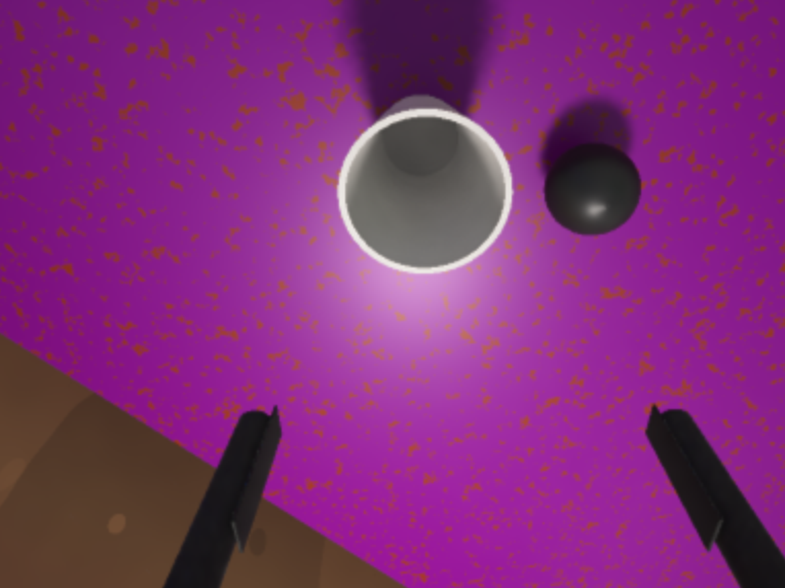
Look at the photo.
The forward offset of the cup from the gripper's fingertips along the gripper's pointing direction is 0.204 meters.
In the left-right direction, the cup is displaced from the claw by 0.010 meters left.
The ball lies ahead of the gripper tips, along the gripper axis, by 0.175 meters.
Lining up the fingers on the spot at pixel column 93, row 66 means moving them 0.211 meters left and 0.062 meters up.
The approach-axis offset between the TCP and the spot at pixel column 93, row 66 is 0.223 meters.
